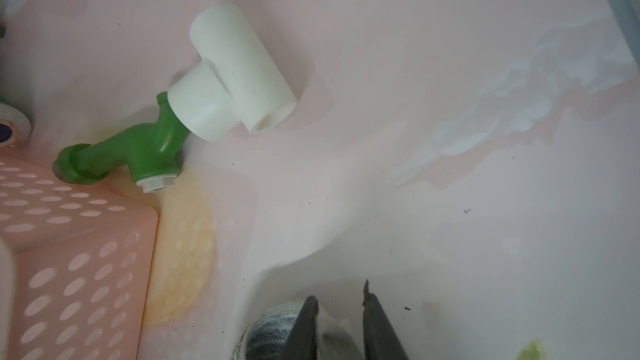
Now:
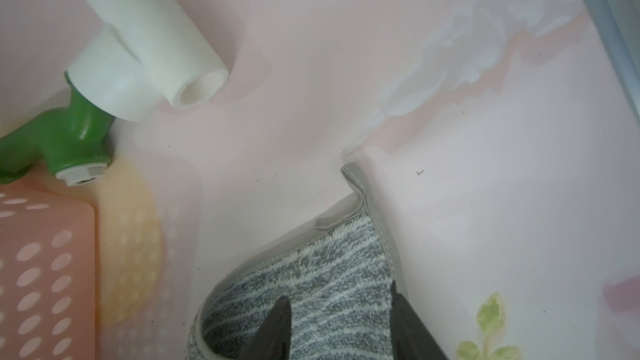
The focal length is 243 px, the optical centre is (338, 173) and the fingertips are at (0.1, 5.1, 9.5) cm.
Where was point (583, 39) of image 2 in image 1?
[635, 98]
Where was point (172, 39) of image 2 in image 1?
[259, 76]
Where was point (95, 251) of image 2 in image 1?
[152, 252]
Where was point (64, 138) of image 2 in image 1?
[148, 150]
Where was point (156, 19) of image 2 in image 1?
[248, 59]
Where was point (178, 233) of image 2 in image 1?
[229, 244]
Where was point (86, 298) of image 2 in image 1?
[139, 296]
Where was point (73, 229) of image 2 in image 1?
[140, 231]
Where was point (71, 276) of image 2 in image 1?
[132, 274]
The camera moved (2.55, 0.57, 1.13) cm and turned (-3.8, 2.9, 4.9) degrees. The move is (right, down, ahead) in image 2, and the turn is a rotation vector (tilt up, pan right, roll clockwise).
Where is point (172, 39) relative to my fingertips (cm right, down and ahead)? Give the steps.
Same point in image 1: (259, 76)
Lens distortion: small
Without the rotation = (259, 76) rotated by (3.8, -2.9, -4.9) degrees = (233, 63)
Shift in x = 233 − 172 = 61 px
Pixels from centre = 233 − 338 = -105 px
Depth = (focal length × move right − pixels from centre × move ahead) / shift = (243 × 2.55 − (-105) × 1.13) / 61 = (619.65 − (-118.65)) / 61 = 738.3 / 61 = 12.1 cm
Right of the camera ≈ -8.3 cm
Down from the camera ≈ -6.2 cm
From the fingertips = (right, down, depth) − fingertips = (-8.3, -6.2, 12.1) − (0.1, 5.1, 9.5) = (-8.4, -11.3, 2.6) cm
Between the fingers? no
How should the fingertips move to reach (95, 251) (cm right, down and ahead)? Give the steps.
Same point in image 1: (152, 252)
Lens distortion: small
Without the rotation = (152, 252) rotated by (3.8, -2.9, -4.9) degrees = (143, 254)
Shift in x = 143 − 95 = 48 px
Pixels from centre = 143 − 338 = -195 px
Depth = (focal length × move right − pixels from centre × move ahead) / shift = (243 × 2.55 − (-195) × 1.13) / 48 = (619.65 − (-220.35)) / 48 = 840 / 48 = 17.5 cm
Right of the camera ≈ -17.6 cm
Down from the camera ≈ 5.3 cm
From the fingertips = (right, down, depth) − fingertips = (-17.6, 5.3, 17.5) − (0.1, 5.1, 9.5) = (-17.7, 0.2, 8.0) cm
Between the fingers? no
